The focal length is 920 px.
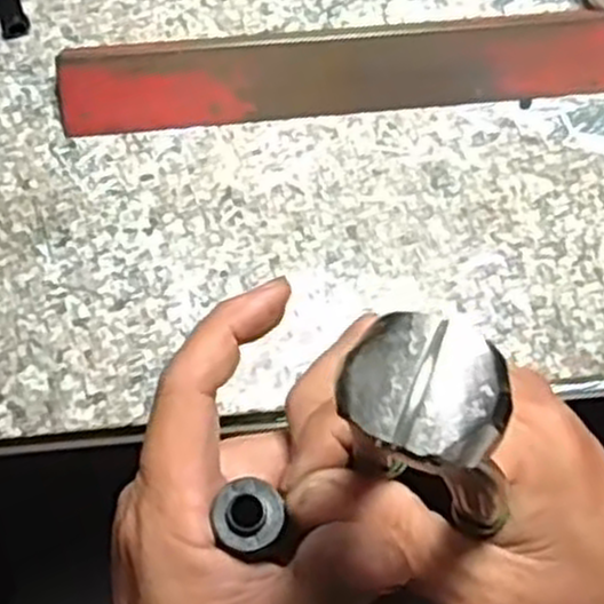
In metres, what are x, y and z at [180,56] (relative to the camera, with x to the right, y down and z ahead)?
(-0.055, -0.112, 0.412)

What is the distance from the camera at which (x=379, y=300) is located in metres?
0.392

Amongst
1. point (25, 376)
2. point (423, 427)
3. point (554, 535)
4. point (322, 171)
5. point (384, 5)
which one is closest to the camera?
point (423, 427)

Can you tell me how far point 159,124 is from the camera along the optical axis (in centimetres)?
42.1

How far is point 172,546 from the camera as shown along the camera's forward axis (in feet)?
0.774

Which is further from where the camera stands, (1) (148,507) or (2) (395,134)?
(2) (395,134)

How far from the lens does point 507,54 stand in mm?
436

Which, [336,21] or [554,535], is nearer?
[554,535]

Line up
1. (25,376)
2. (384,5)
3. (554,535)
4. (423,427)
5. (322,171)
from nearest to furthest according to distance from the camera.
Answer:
1. (423,427)
2. (554,535)
3. (25,376)
4. (322,171)
5. (384,5)

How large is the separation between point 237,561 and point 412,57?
0.269m

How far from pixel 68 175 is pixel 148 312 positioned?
0.252 ft

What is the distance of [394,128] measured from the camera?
428mm

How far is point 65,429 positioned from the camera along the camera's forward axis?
36.3cm

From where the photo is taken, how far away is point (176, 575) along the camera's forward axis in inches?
9.30

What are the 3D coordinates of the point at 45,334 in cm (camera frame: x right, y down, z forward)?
(-10.5, 1.3, 37.8)

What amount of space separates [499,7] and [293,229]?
169 millimetres

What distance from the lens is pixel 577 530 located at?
230 mm

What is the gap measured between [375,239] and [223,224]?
0.220 ft

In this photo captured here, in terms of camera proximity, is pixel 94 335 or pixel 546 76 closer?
pixel 94 335

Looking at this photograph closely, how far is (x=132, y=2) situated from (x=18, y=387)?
20.3 cm

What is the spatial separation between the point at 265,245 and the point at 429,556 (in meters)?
0.194

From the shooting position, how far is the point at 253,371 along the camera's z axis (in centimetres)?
37.6

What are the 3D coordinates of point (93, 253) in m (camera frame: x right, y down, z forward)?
(-0.090, -0.021, 0.393)
